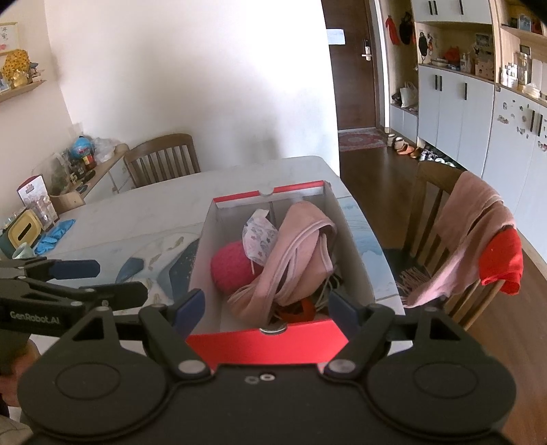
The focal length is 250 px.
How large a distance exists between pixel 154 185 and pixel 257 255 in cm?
65.0

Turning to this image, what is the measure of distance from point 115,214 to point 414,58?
302.5 cm

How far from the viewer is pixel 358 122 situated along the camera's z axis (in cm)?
288.3

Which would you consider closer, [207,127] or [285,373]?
[285,373]

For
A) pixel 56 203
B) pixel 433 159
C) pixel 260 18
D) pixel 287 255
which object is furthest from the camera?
pixel 433 159

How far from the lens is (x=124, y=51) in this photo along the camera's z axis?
38.04 inches

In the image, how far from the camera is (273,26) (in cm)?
99.6

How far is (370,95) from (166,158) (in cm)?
261.7

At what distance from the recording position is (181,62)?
1.07 meters

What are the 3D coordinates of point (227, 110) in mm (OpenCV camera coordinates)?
(-218, -685, 1287)

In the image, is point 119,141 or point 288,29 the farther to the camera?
point 119,141

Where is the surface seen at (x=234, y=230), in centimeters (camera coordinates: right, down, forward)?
(-6.4, -0.7, 48.8)

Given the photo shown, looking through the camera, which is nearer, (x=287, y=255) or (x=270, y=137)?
(x=287, y=255)

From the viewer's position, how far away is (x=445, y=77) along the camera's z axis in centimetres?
142.5

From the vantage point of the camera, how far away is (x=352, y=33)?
84.65 inches

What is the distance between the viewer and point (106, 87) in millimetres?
1074

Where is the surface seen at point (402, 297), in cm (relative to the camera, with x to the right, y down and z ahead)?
(38.5, 18.0, 63.5)

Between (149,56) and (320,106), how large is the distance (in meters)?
1.02

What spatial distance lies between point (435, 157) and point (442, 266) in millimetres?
2009

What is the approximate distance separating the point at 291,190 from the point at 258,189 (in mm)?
239

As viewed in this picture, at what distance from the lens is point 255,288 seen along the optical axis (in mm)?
303

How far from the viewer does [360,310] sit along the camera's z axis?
9.2cm

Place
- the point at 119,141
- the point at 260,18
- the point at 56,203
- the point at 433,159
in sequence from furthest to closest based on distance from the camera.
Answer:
1. the point at 433,159
2. the point at 119,141
3. the point at 260,18
4. the point at 56,203
